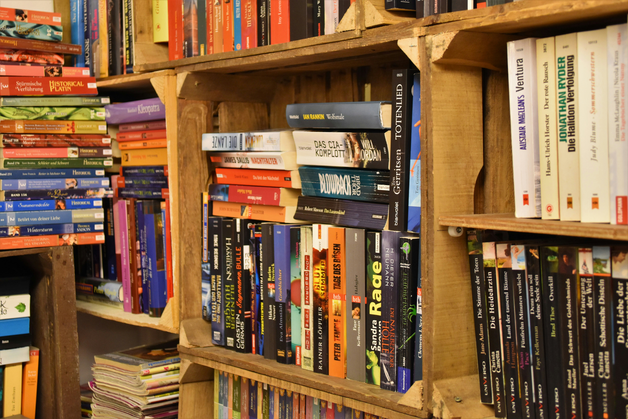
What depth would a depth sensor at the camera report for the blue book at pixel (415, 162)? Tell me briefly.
Roughly 1.099 m.

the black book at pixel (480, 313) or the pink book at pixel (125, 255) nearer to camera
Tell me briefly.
The closer one is the black book.

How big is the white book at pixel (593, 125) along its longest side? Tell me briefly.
I'd put the white book at pixel (593, 125) at 0.190 m.

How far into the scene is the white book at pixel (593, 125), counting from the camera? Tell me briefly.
That's 0.952 m.

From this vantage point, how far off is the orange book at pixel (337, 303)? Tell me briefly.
I'd estimate 1.185 m.

